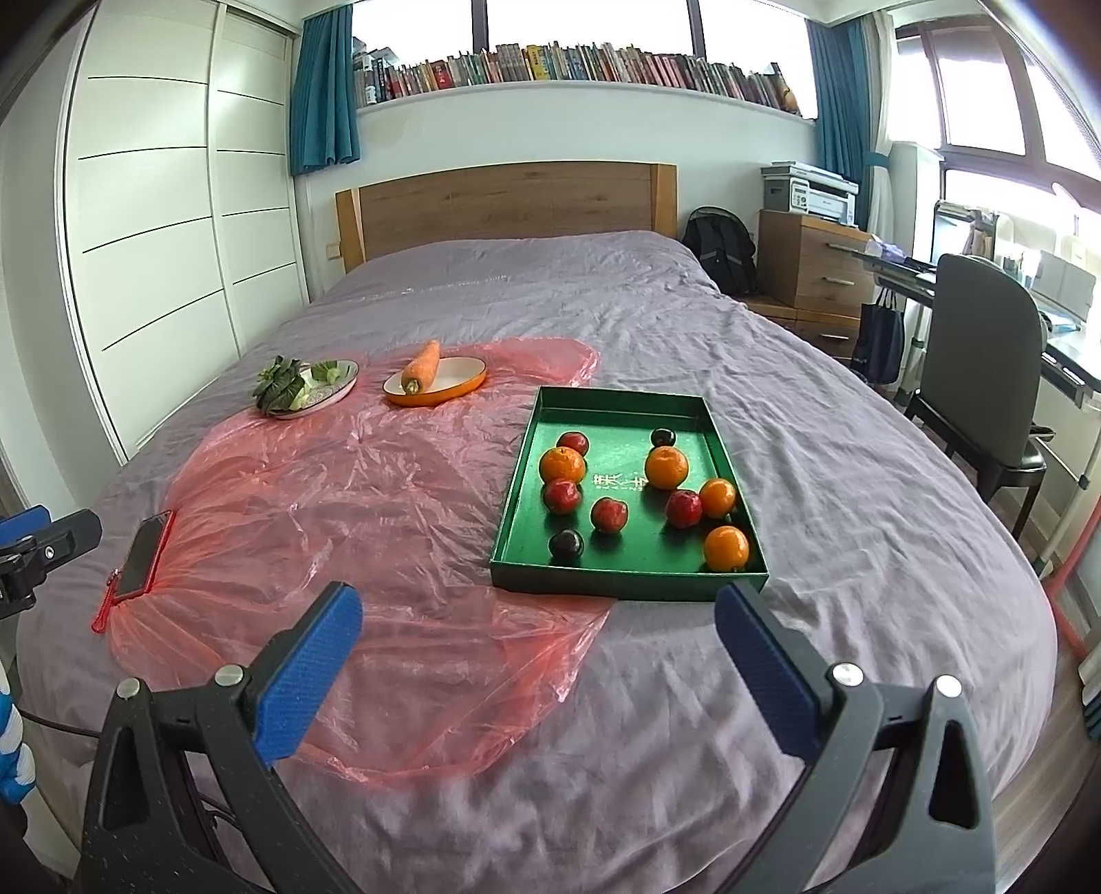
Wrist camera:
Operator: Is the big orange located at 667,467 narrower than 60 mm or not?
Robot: Yes.
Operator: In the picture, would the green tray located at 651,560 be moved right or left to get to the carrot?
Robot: Left.
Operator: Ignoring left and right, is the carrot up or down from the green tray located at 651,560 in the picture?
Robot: Up.
